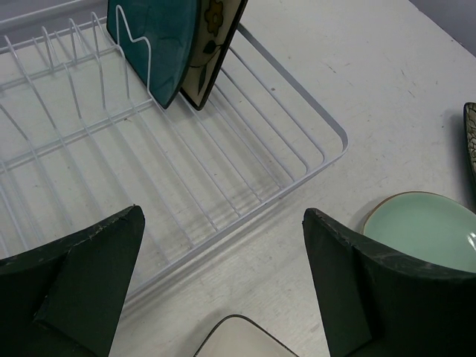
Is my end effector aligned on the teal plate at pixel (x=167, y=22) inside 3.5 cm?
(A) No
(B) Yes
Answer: (A)
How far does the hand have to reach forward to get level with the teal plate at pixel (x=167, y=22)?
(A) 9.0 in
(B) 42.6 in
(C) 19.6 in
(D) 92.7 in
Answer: (A)
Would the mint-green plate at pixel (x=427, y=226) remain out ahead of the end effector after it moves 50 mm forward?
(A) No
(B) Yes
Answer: (B)
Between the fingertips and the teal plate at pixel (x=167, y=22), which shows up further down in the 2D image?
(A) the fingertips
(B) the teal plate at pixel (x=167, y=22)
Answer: (A)
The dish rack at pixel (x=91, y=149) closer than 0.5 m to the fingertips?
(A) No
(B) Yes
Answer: (B)
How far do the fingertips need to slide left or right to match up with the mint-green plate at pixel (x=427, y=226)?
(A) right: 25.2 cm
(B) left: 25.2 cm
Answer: (A)
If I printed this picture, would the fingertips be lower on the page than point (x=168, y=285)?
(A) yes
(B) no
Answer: (B)
